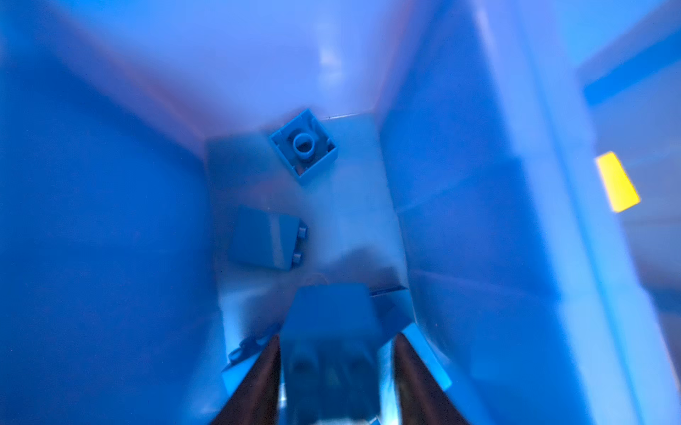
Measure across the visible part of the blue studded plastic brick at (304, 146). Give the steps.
True span ≈ 3.3 cm
Opposite edges: (283, 162), (326, 131)
Span in the image = √((326 - 283)² + (162 - 131)²) = 53 px
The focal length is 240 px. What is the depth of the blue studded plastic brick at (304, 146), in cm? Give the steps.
Distance = focal length × true span / span in the image = 240 × 3.3 / 53 = 14.9 cm
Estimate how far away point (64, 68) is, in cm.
8.0
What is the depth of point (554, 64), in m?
0.068
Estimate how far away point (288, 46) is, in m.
0.106
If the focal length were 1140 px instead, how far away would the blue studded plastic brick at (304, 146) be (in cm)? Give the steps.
Distance = focal length × true span / span in the image = 1140 × 3.3 / 53 = 71.0 cm
